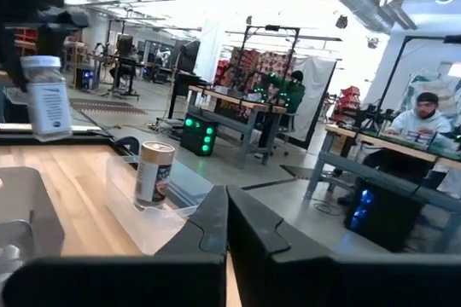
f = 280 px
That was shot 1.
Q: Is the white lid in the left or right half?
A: left
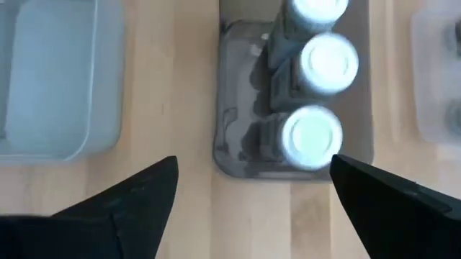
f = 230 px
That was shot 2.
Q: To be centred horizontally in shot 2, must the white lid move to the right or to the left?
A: left
